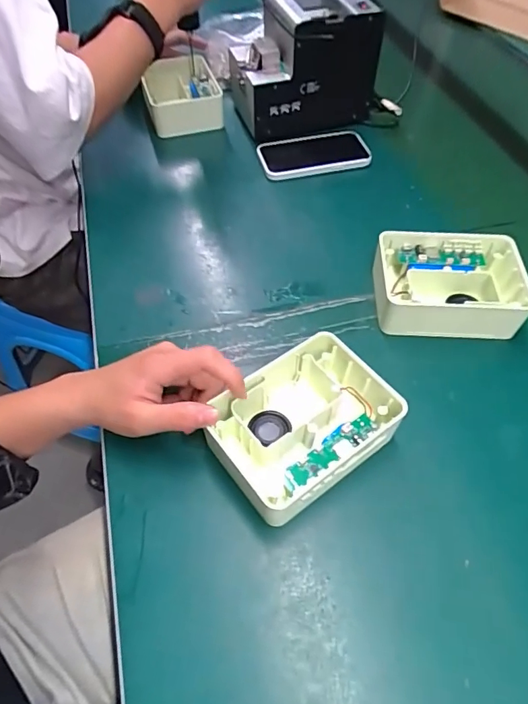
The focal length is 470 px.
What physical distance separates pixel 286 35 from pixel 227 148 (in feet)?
0.53

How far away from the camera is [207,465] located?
389 mm

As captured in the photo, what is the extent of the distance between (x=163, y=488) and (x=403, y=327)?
0.28m

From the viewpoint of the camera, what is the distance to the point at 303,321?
0.49m

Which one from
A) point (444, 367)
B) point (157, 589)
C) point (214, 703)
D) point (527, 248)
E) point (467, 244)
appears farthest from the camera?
point (527, 248)

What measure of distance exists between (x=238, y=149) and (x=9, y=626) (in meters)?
0.62

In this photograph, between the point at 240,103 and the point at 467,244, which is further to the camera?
the point at 240,103

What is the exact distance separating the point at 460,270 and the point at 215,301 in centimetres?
26.0

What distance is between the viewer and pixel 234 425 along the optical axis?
0.40 m

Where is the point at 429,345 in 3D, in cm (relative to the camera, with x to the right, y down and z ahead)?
(16.8, -0.6, 47.5)

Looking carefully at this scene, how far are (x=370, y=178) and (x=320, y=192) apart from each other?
0.08 metres

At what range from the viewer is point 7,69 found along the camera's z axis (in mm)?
487

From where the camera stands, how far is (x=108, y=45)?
2.103ft

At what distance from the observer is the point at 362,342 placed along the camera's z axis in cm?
48.0

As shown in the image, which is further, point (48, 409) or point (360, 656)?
point (48, 409)

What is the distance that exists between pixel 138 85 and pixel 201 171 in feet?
0.58

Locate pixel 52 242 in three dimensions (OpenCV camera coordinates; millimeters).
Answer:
(-314, -163, 700)

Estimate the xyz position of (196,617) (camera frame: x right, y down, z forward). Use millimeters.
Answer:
(-48, 189, 331)

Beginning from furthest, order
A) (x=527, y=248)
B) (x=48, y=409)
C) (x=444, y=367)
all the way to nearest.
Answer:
(x=527, y=248) → (x=444, y=367) → (x=48, y=409)

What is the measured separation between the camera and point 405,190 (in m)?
0.63

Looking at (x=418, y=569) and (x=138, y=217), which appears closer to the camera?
(x=418, y=569)

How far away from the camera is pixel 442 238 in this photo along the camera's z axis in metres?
0.50

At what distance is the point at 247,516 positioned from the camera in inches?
14.56
